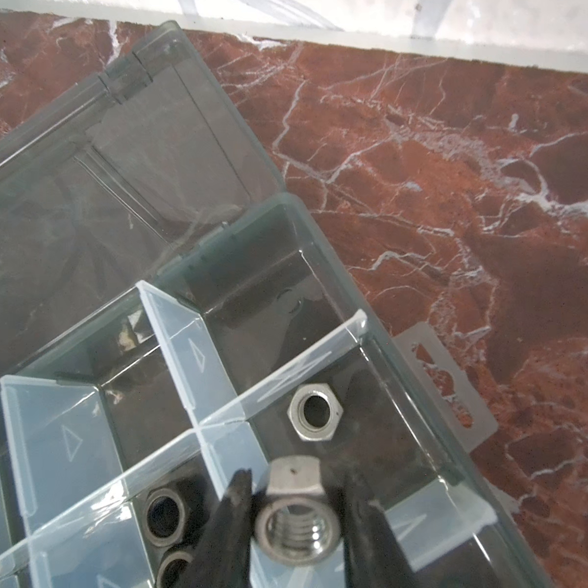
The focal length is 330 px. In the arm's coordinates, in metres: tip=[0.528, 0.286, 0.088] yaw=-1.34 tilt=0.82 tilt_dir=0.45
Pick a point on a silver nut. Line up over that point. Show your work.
Silver nut: at (313, 411)
Going straight down, the gripper lands at: (289, 486)
Gap right in the image ≈ -0.004 m
Gap up in the image ≈ 0.019 m
Image right, in the arm's axes = (cos(yaw), sin(yaw)) = (cos(-1.34), sin(-1.34)) = (0.229, -0.973)
Image up, in the arm's axes = (-sin(yaw), cos(yaw)) = (0.973, 0.229)
Move = gap right · image right + gap up · image up = -0.004 · (0.229, -0.973) + 0.019 · (0.973, 0.229) = (0.018, 0.008) m
New position = tip + move = (0.528, 0.286) + (0.018, 0.008) = (0.546, 0.294) m
Distance to move = √(0.018² + 0.008²) = 0.01970 m
Lined up to begin with (within 0.02 m)? 0.01970 < 0.02, so yes
